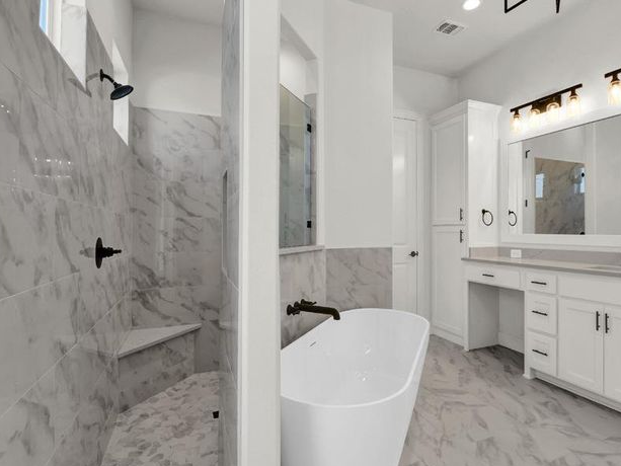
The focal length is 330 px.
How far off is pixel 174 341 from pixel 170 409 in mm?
499

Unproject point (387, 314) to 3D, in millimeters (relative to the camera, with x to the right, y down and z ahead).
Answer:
(548, 574, 2355)

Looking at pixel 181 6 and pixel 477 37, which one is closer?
pixel 181 6

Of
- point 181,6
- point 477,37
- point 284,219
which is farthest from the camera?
point 477,37

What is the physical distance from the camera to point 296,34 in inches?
78.2

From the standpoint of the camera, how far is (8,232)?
2.97ft

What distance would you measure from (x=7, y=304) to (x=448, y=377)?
2.80 meters

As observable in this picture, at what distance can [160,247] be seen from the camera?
2786 mm

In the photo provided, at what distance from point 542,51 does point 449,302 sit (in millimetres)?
2565

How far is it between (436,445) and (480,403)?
64cm

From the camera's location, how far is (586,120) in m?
2.69

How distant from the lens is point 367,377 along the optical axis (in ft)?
7.13

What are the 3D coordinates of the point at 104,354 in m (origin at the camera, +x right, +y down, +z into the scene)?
(-1.12, 0.66, 1.85)

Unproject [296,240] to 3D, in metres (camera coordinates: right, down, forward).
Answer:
(-0.09, 0.04, 2.07)

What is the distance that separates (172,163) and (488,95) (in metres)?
3.30

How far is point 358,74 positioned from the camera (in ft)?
8.66

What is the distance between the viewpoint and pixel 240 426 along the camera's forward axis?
848 mm

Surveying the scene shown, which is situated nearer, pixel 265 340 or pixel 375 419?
pixel 265 340

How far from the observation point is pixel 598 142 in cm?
263

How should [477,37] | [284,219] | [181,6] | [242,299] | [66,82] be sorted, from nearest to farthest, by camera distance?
[242,299]
[66,82]
[284,219]
[181,6]
[477,37]

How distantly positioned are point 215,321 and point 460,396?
2.00 metres

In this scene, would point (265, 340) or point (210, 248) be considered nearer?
point (265, 340)

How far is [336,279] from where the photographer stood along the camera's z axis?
259 centimetres
